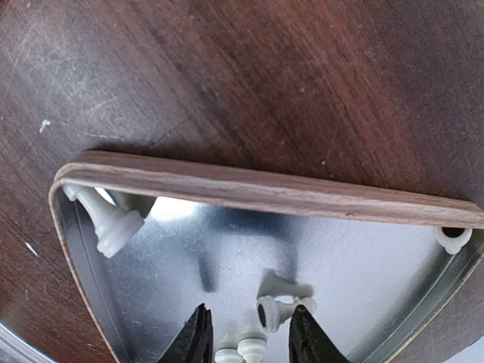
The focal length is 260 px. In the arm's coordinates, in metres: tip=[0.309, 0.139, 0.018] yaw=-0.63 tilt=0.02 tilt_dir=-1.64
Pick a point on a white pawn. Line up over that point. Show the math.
White pawn: pixel (116, 224)
Spot straight below the gripper: (249, 301)
Gap right in the image: about -0.037 m
Gap up in the image: about 0.050 m
Image right, in the arm's axes = (cos(yaw), sin(yaw)) = (cos(-0.63), sin(-0.63)) = (0.808, -0.589)
Image up, in the arm's axes = (-sin(yaw), cos(yaw)) = (0.589, 0.808)
Move = gap right * image right + gap up * image up = -0.037 * (0.808, -0.589) + 0.050 * (0.589, 0.808) = (0.000, 0.062) m
Goal = tip + move = (0.309, 0.139) + (0.000, 0.062) = (0.309, 0.201) m
Length of the move = sqrt(0.000^2 + 0.062^2) = 0.062 m
Lined up before the move (within 0.02 m)? 0.062 >= 0.02, so no
